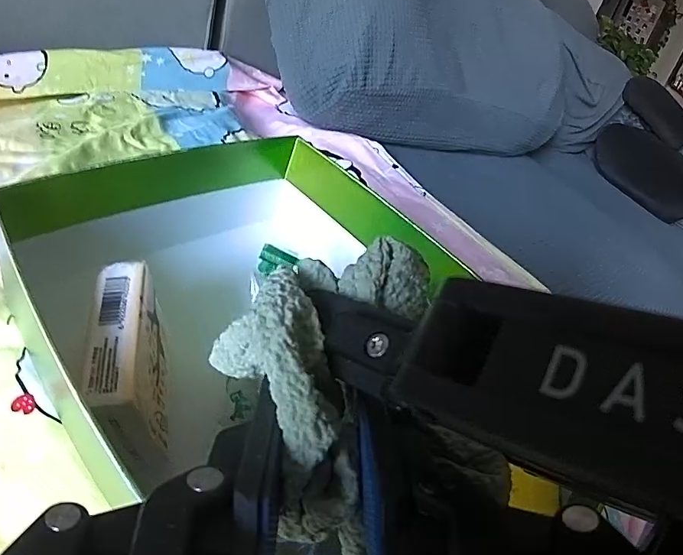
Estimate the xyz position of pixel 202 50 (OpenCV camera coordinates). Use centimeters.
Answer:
(-18.2, -30.0, 54.8)

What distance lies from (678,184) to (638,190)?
0.453ft

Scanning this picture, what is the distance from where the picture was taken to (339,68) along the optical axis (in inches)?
18.55

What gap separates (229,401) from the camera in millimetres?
215

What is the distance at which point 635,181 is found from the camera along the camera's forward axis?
1085 millimetres

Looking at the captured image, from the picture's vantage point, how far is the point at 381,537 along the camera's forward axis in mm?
70

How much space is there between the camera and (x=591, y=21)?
1229 mm

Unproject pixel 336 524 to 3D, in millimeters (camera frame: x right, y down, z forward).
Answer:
(-1, 56, 97)

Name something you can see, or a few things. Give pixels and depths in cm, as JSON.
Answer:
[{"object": "green box", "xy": [145, 180], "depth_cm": 23.6}]

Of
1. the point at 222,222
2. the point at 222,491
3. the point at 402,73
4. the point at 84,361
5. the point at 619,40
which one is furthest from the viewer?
the point at 619,40

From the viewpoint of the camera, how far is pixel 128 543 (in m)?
0.07

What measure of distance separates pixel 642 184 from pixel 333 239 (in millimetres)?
1153

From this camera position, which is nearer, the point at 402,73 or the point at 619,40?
the point at 402,73

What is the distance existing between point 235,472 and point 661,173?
138.1 centimetres

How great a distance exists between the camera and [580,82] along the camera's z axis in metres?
0.97

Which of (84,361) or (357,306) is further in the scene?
(84,361)

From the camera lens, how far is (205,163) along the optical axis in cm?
26.0

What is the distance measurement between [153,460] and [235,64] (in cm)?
55.7
